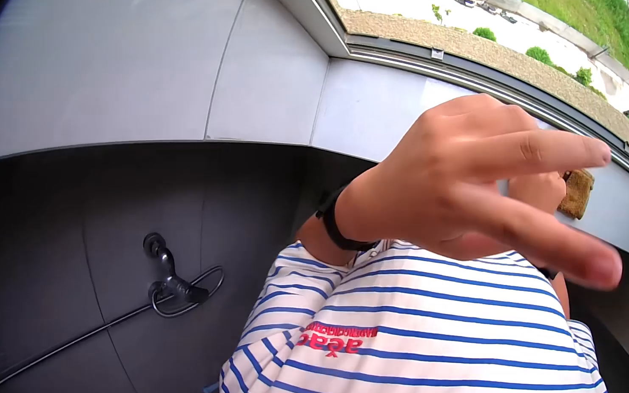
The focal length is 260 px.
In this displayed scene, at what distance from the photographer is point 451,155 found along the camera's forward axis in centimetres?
10.8

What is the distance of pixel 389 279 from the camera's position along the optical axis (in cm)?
20.6

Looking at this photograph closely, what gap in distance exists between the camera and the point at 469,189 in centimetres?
9.8

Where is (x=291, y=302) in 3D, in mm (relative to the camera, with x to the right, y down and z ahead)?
(-24, 99, 232)

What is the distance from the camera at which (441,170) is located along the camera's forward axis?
4.40 inches

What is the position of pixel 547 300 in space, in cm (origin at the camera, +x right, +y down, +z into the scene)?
(21.4, 9.6, 15.5)

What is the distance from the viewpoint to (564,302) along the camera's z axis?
0.778 ft

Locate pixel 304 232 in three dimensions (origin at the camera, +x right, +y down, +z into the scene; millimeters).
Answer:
(-12, 43, 316)

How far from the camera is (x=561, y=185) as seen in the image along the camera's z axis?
231mm

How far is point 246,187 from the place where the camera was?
948 mm

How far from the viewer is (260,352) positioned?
184 millimetres

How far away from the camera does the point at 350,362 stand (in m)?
0.154

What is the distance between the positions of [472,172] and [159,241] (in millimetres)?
675
